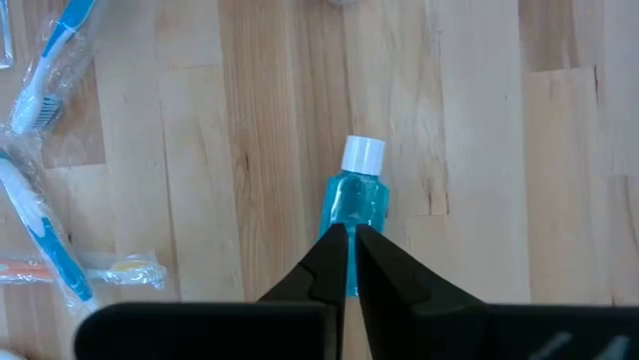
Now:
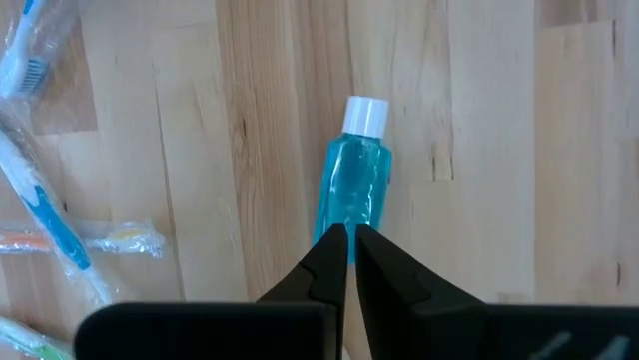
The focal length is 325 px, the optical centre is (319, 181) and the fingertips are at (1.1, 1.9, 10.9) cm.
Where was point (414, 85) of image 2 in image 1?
[410, 126]
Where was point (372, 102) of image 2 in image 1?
[370, 141]
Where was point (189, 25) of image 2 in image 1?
[196, 66]
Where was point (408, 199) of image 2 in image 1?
[405, 233]
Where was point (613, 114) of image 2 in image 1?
[599, 153]
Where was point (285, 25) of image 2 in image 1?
[287, 68]
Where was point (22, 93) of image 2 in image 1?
[35, 129]
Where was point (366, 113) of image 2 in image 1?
[364, 151]
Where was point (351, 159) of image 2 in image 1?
[350, 195]
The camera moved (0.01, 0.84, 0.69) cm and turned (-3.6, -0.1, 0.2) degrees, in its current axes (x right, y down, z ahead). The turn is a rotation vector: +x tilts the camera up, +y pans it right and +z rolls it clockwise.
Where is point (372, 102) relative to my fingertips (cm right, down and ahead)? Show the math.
In image 1: (370, 141)
Lens distortion: small
Without the rotation = (370, 141) rotated by (3.6, 0.1, -0.2) degrees = (371, 120)
Parallax in y = 120 - 102 = 18 px
Pixels from centre = 120 - 181 = -61 px
Depth = (focal length × move down - pixels from centre × move ahead) / parallax = (325 × 0.84 - (-61) × 0.69) / 18 = (273 - (-42.09)) / 18 = 315.09 / 18 = 17.5 cm
Right of the camera = (x - centre x) × depth / focal length = (372 - 319) × 17.5 / 325 = 2.9 cm
Down from the camera = (y - centre y) × depth / focal length = (102 - 181) × 17.5 / 325 = -4.3 cm
Offset = (right, down, depth) - fingertips = (2.9, -4.3, 17.5) - (1.1, 1.9, 10.9) = (1.8, -6.2, 6.6) cm
Between the fingers? no
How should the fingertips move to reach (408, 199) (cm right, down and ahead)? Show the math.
In image 1: (405, 233)
Lens distortion: small
Without the rotation = (405, 233) rotated by (3.6, 0.1, -0.2) degrees = (405, 212)
Parallax in y = 212 - 199 = 13 px
Pixels from centre = 212 - 181 = 31 px
Depth = (focal length × move down - pixels from centre × move ahead) / parallax = (325 × 0.84 - 31 × 0.69) / 13 = (273 - 21.39) / 13 = 251.61 / 13 = 19.4 cm
Right of the camera = (x - centre x) × depth / focal length = (408 - 319) × 19.4 / 325 = 5.3 cm
Down from the camera = (y - centre y) × depth / focal length = (199 - 181) × 19.4 / 325 = 1.1 cm
Offset = (right, down, depth) - fingertips = (5.3, 1.1, 19.4) - (1.1, 1.9, 10.9) = (4.2, -0.8, 8.5) cm
Between the fingers? no
